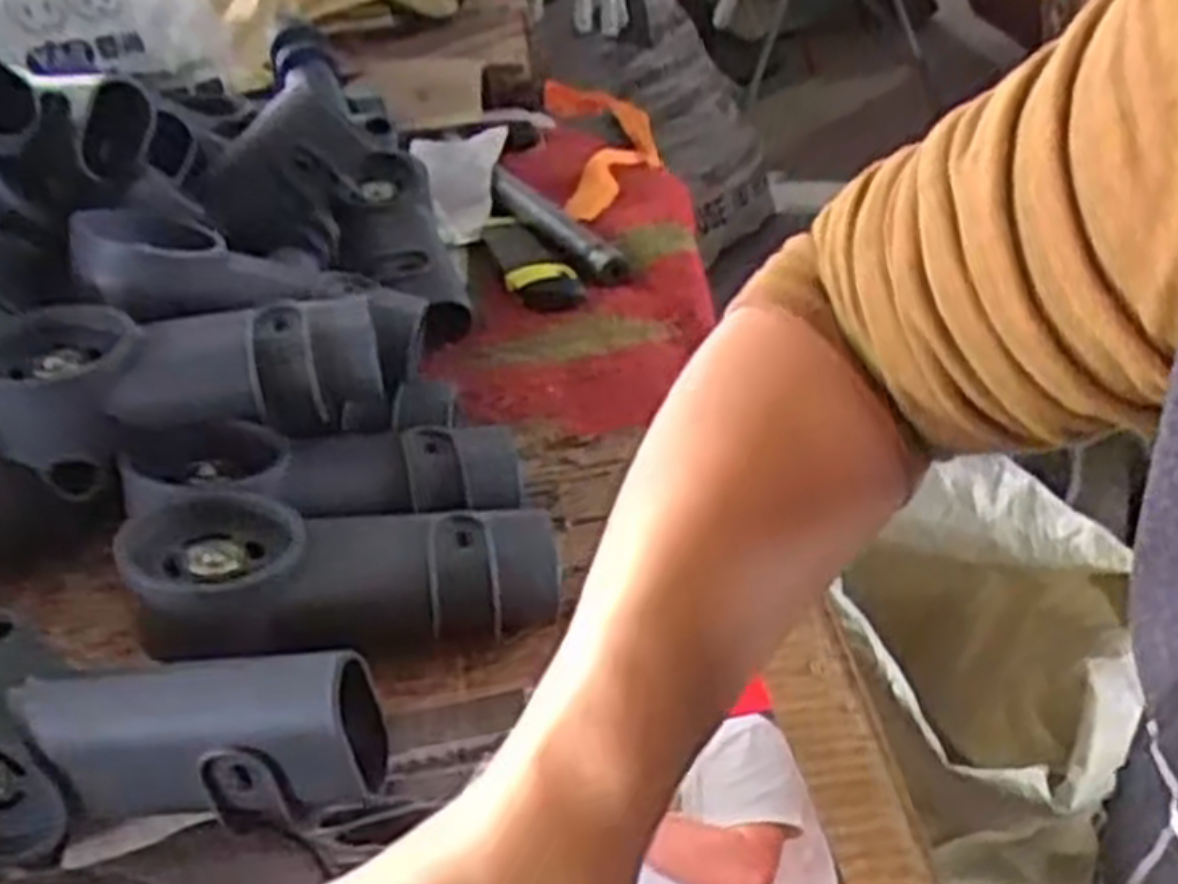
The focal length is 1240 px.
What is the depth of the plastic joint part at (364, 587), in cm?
49.2
